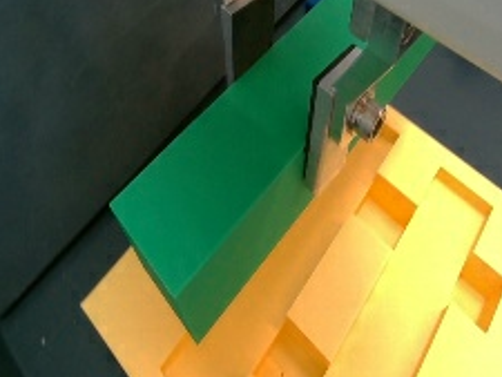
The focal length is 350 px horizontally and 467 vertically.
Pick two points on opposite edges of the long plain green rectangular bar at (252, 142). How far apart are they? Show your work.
True span ≈ 5.2 cm
Edges: (215, 105), (309, 200)
Span in pixels = √((309 - 215)² + (200 - 105)²) = 134 px
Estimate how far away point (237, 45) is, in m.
0.133
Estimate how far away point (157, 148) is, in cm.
32.1
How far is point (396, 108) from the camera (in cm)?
34.2
